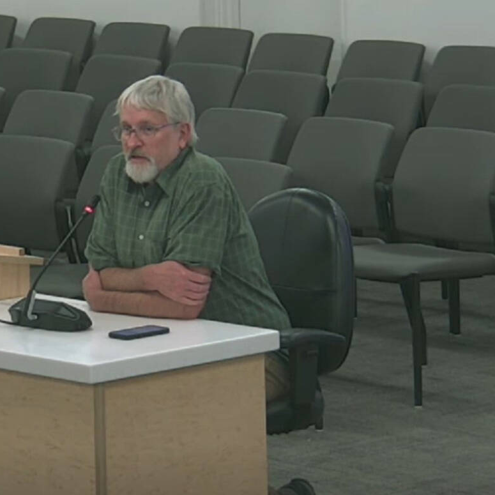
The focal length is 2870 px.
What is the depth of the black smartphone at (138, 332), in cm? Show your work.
Opposite edges: (109, 337), (169, 327)
Physical size across the line of sight ≈ 12.6 cm
Size in pixels = √((169 - 109)² + (337 - 327)²) = 61 px
Depth = focal length × physical size / size in pixels = 2870 × 12.6 / 61 = 592.8 cm
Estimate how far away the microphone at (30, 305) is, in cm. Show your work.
Opposite edges: (95, 195), (86, 330)
Physical size across the line of sight ≈ 28.8 cm
Size in pixels = √((95 - 86)² + (330 - 195)²) = 135 px
Depth = focal length × physical size / size in pixels = 2870 × 28.8 / 135 = 612.3 cm
